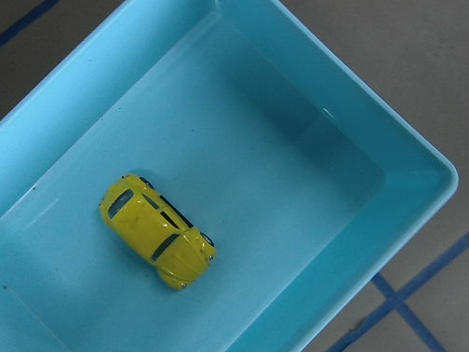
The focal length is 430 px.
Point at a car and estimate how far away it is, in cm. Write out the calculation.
Position in the image: (157, 231)
Opposite edges: (111, 185), (201, 274)
Span in pixels = √((201 - 111)² + (274 - 185)²) = 127 px
Real span ≈ 10.6 cm
Depth = focal length · real span / span in pixels = 430 · 10.6 / 127 = 35.9 cm
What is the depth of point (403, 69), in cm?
38.5
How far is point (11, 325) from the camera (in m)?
0.35
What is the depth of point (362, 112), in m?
0.32
